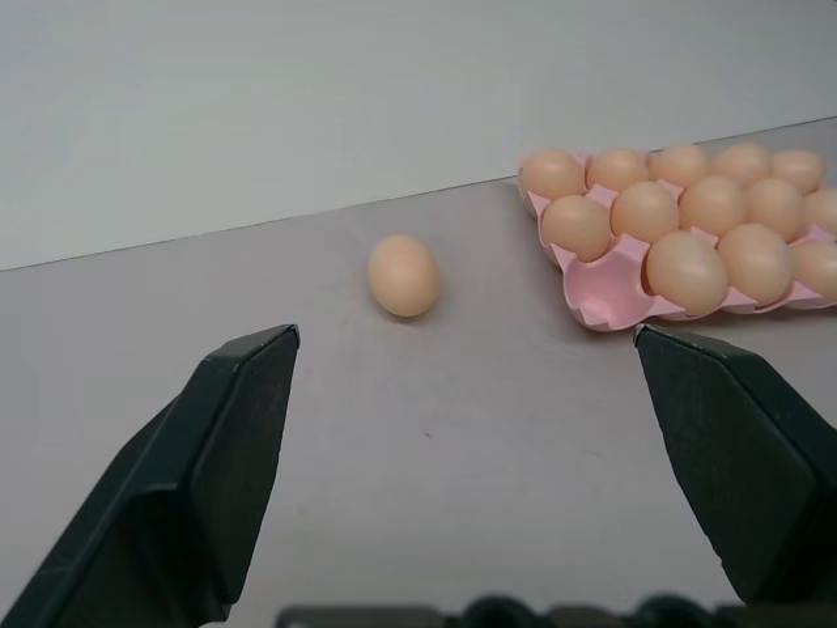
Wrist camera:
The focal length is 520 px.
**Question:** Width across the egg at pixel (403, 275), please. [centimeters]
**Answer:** 4.4cm.

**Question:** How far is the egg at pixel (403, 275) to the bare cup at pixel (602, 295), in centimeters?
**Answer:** 11.9cm.

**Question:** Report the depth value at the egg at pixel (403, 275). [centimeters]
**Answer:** 27.5cm.

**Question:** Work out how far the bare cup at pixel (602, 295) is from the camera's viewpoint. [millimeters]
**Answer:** 301mm.

